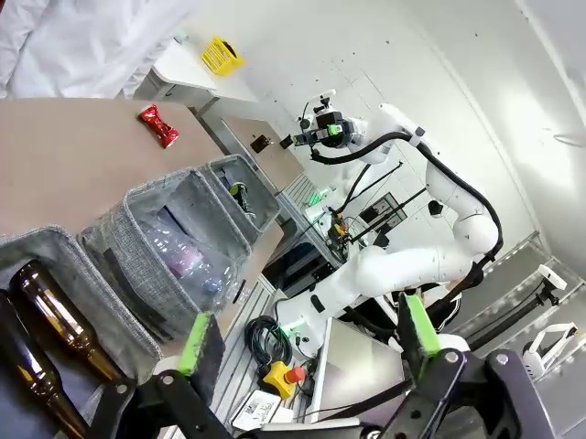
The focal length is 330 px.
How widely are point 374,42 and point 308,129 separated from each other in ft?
8.307

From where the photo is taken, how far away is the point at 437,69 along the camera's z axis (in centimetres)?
272.2

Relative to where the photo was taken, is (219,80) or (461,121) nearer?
(219,80)

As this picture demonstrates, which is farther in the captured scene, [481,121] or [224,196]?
[481,121]

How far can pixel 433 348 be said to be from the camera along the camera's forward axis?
98 millimetres

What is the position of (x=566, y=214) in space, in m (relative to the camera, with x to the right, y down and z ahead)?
(2.486, -0.092, 2.288)

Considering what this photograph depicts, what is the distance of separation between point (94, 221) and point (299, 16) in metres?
3.083

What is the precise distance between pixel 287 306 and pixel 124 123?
71.1cm

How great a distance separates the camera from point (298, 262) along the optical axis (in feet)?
7.582

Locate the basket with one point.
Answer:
[220, 174]

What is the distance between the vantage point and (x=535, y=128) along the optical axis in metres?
2.128

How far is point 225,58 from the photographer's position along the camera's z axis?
81.79 inches

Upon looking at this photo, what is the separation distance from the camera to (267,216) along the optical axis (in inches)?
40.68

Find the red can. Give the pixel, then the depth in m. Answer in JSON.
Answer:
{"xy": [157, 125], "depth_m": 0.784}

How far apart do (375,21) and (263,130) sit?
5.163ft

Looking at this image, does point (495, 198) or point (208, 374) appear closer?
point (208, 374)

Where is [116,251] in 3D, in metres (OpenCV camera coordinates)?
(-0.237, 0.036, 0.403)

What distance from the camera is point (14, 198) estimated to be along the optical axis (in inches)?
13.81

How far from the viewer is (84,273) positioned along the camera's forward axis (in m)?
0.342
